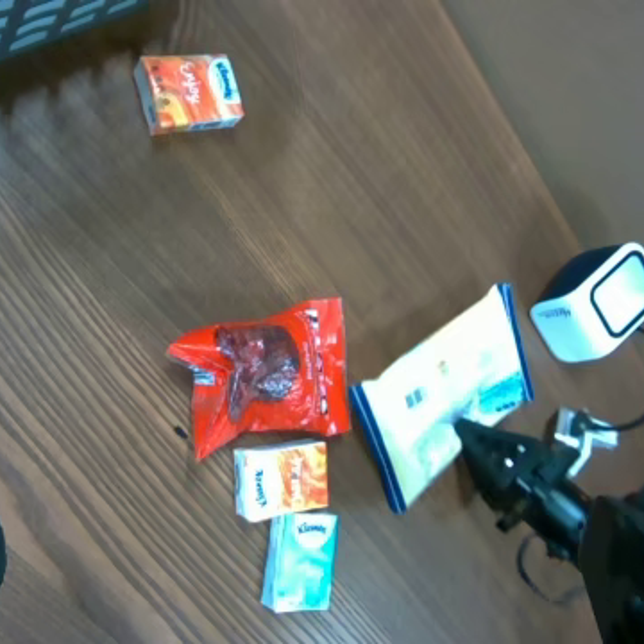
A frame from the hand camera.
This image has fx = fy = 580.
- Which way, right or left, must a person slide the small orange box at pixel (x=186, y=83) in this image to put it in line with the gripper?
= right
- For avoiding the red snack bag at pixel (x=269, y=364), which lateral direction is correct for the gripper?
= right
- The red snack bag at pixel (x=269, y=364) stays where it is. Does the small orange box at pixel (x=186, y=83) need to move up or down in the image to get there?
= down
